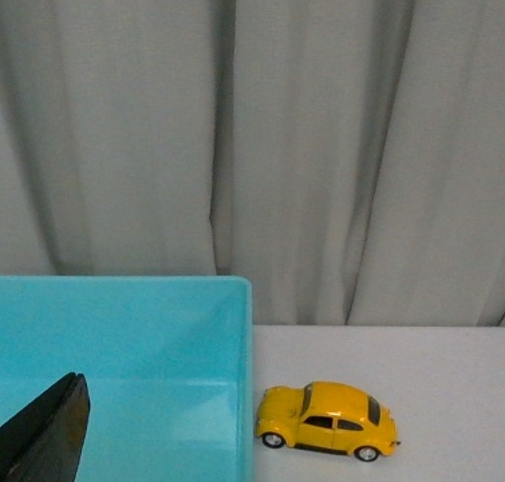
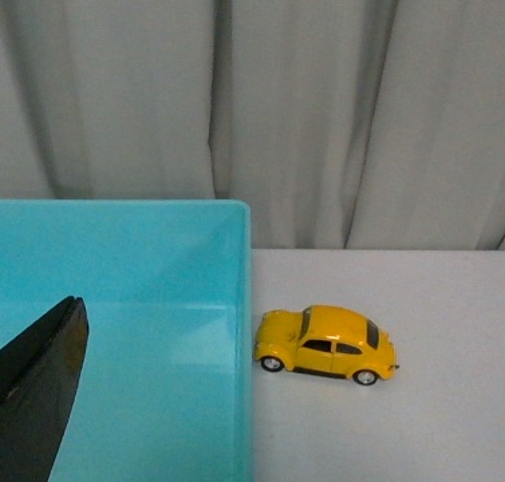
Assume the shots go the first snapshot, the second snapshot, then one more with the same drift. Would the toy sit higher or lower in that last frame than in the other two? higher
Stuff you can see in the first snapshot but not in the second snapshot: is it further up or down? up
